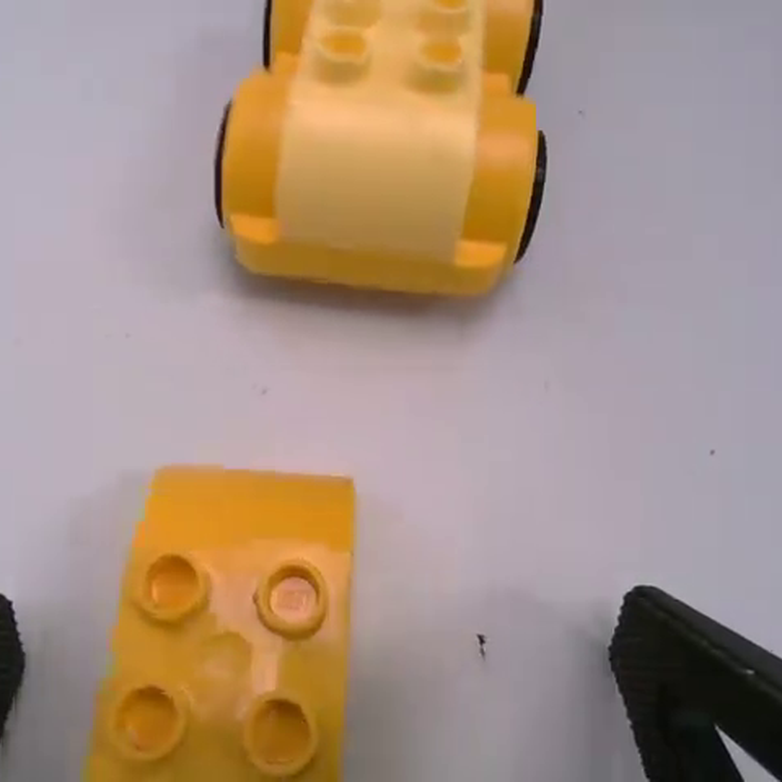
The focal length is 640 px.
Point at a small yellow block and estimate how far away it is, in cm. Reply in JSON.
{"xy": [230, 628], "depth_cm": 8.1}
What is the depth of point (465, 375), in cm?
12.5
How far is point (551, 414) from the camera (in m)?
0.121
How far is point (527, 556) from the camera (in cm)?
10.9
